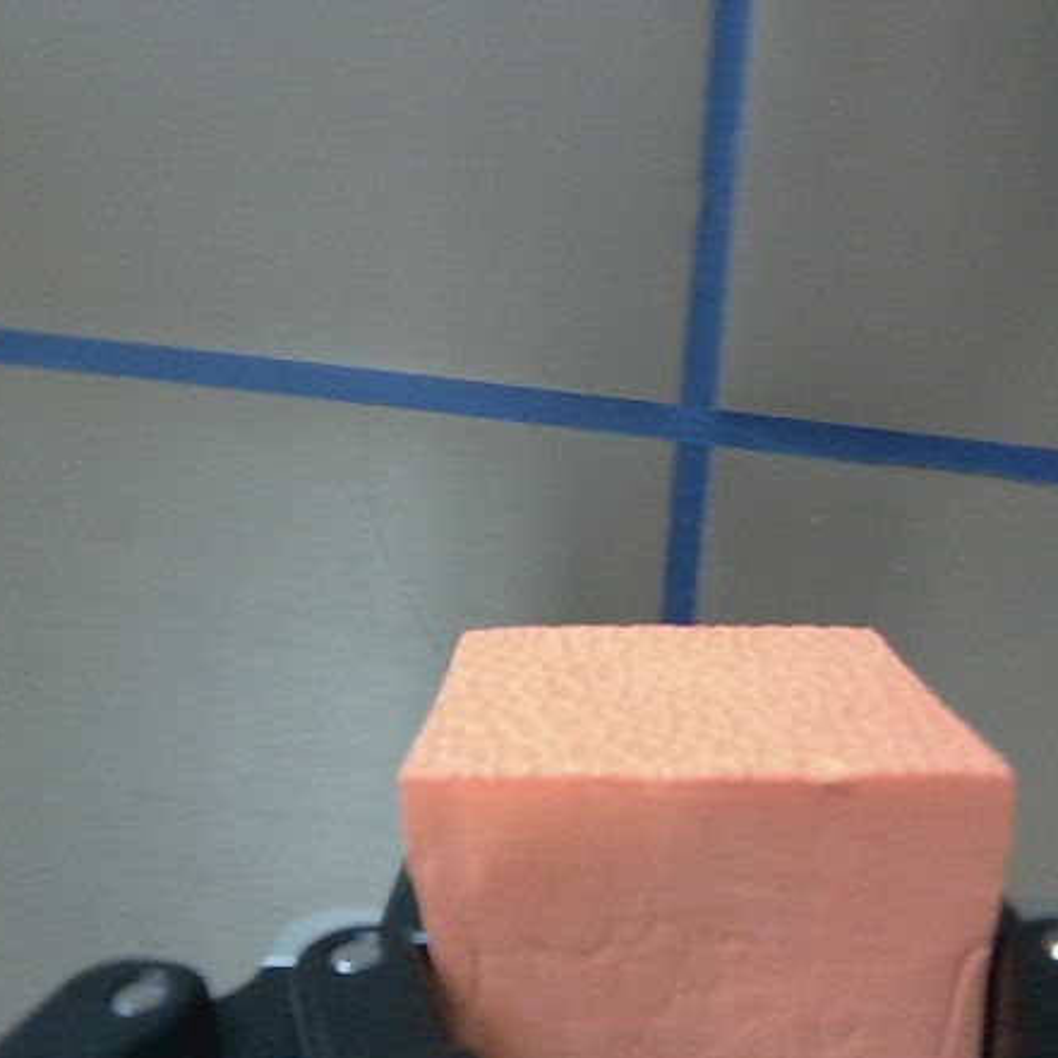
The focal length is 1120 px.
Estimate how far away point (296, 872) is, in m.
0.319
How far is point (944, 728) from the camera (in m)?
0.116
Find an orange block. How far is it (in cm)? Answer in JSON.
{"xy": [711, 850], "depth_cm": 10.6}
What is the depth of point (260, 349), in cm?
29.7
